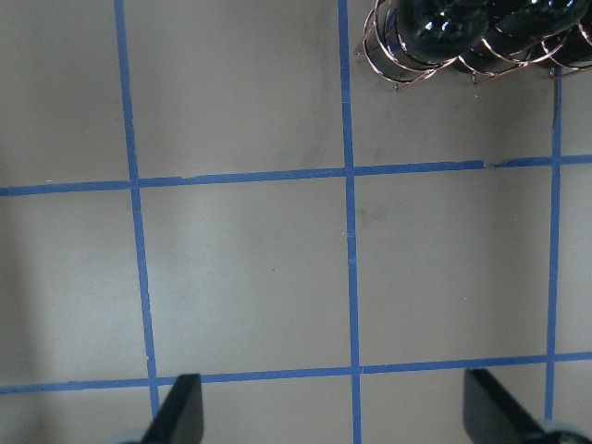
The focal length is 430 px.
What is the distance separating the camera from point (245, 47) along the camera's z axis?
0.470 meters

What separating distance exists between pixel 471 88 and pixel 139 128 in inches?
14.77

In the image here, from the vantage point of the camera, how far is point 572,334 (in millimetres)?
518

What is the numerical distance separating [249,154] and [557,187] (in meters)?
0.358

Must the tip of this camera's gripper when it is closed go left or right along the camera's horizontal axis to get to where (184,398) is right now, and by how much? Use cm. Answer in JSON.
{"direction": "left", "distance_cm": 4.5}

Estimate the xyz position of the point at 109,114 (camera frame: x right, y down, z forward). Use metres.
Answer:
(-0.215, -0.117, 0.478)

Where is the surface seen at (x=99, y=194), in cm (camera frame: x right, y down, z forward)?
(-23.1, -2.8, 48.9)

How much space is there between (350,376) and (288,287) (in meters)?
0.135

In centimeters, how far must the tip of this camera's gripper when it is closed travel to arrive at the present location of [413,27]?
27.0

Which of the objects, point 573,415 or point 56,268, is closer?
point 56,268

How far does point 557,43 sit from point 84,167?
1.686ft

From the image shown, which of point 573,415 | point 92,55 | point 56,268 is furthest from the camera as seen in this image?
point 573,415

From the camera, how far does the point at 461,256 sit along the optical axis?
0.504m

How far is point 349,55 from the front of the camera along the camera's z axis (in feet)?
1.549

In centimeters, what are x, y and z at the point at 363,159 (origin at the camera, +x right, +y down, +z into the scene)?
(7.0, -6.8, 48.8)

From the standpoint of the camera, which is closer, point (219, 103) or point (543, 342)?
point (219, 103)

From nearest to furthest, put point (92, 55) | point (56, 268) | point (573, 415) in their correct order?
point (92, 55), point (56, 268), point (573, 415)

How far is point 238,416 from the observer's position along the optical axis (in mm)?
527

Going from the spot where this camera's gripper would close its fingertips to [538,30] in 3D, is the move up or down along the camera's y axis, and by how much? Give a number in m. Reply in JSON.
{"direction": "up", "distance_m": 0.206}

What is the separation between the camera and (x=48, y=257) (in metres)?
0.498

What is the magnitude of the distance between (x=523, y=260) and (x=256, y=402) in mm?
364

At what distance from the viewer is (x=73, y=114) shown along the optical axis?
0.477 meters

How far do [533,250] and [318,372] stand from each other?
29.4 centimetres

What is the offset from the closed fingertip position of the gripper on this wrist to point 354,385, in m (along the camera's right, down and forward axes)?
(0.054, 0.143, 0.364)

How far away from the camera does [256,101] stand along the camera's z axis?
0.478m

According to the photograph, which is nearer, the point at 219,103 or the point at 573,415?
the point at 219,103

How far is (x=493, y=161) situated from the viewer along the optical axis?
49.0cm
